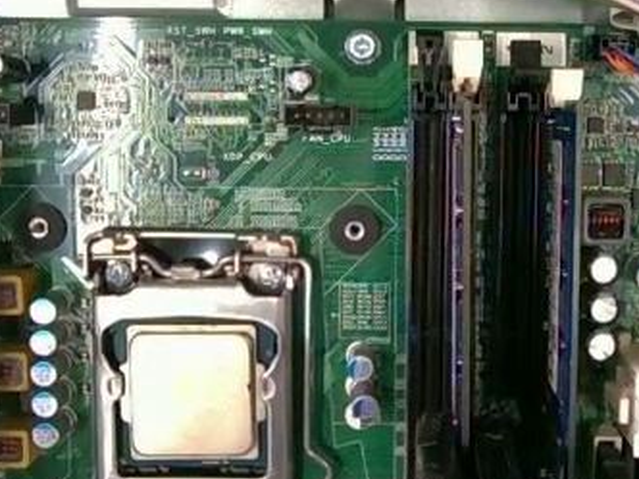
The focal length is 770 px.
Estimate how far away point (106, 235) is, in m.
0.180
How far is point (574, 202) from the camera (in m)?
0.151
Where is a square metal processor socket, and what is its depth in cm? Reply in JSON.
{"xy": [189, 374], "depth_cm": 17.8}
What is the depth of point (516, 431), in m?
0.171
